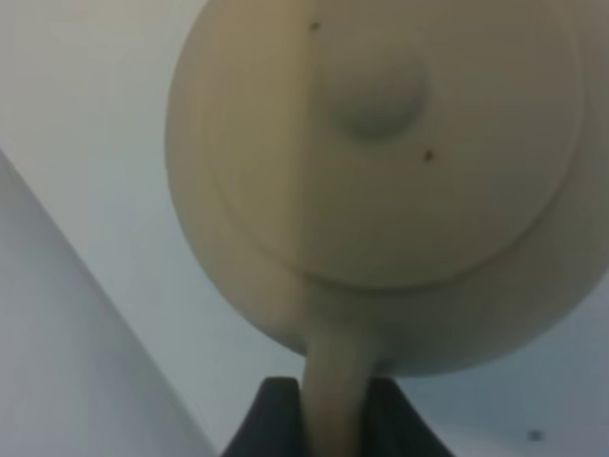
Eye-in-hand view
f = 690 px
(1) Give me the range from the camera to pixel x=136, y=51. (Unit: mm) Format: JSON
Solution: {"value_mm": 312}
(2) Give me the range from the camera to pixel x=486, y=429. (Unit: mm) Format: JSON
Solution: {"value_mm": 311}
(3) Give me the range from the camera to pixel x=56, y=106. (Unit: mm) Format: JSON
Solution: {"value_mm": 343}
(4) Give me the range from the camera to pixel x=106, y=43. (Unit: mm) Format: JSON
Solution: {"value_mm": 314}
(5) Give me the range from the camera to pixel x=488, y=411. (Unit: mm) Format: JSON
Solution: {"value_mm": 306}
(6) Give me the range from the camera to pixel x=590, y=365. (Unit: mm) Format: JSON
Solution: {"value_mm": 271}
